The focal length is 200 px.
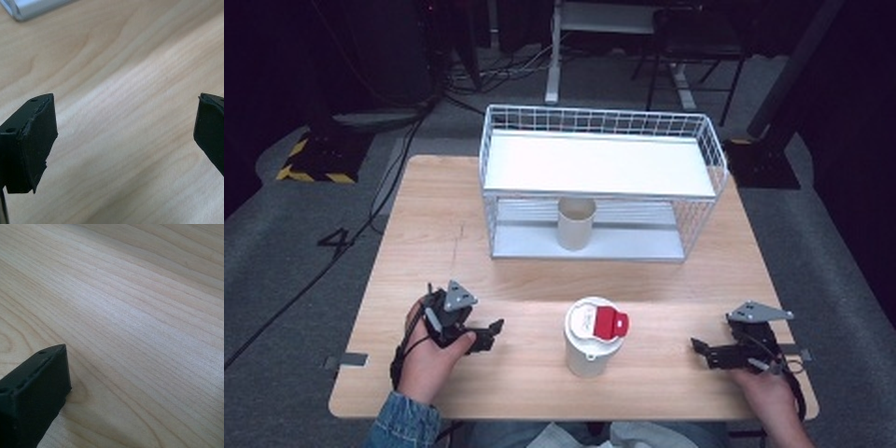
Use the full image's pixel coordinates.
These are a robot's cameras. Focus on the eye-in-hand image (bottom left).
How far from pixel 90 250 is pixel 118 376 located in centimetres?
9.1

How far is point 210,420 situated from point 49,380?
71 millimetres

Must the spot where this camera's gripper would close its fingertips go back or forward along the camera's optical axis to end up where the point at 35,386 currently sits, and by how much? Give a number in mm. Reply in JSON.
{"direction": "back", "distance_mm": 42}

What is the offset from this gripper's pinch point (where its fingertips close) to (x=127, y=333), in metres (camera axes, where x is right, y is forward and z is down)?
(-0.018, 0.002, -0.010)

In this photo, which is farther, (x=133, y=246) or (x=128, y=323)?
(x=133, y=246)

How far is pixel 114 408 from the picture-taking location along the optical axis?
95 millimetres

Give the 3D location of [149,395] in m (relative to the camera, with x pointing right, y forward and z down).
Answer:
(0.018, 0.095, 0.028)

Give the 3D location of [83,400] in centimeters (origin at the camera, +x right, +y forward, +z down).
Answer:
(-1.3, 9.9, 3.0)

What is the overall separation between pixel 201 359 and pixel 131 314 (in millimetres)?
46

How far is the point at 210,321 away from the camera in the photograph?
0.354ft

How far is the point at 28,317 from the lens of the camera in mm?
124

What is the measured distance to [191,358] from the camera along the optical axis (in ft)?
0.328

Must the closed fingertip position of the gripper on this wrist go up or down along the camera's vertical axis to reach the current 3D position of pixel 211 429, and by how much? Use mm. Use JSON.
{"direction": "down", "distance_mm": 34}

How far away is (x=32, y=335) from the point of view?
11.8 cm

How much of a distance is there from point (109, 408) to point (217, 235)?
139 millimetres

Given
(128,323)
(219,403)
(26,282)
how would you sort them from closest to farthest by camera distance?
1. (219,403)
2. (128,323)
3. (26,282)

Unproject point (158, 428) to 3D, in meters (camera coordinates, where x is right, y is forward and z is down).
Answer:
(0.021, 0.088, 0.042)

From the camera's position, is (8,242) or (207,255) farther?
(8,242)

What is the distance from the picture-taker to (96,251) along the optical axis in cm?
14.2

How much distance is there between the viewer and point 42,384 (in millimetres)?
71

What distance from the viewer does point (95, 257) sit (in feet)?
0.458

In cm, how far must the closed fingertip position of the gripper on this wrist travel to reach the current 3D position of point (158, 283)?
4.4

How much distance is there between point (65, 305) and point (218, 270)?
0.327ft

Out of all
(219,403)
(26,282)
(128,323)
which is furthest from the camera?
(26,282)

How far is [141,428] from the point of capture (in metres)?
0.089

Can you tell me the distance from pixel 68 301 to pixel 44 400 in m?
0.069
